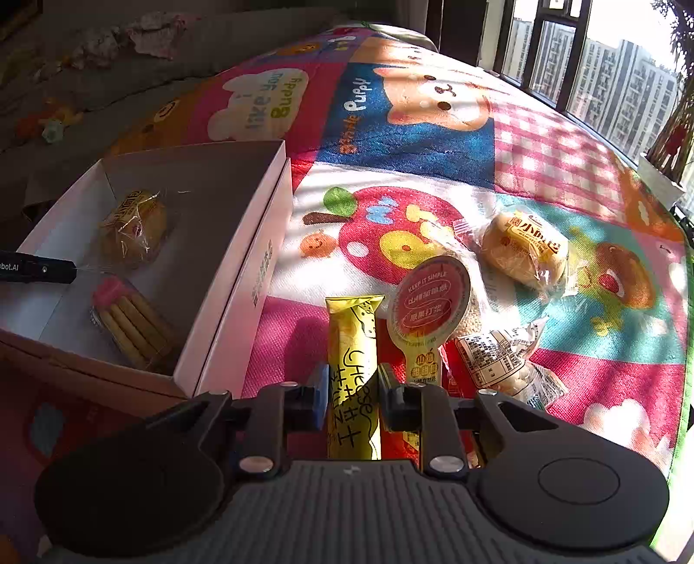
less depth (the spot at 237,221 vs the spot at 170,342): The spot at 170,342
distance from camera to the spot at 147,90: 965 mm
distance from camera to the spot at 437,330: 166 mm
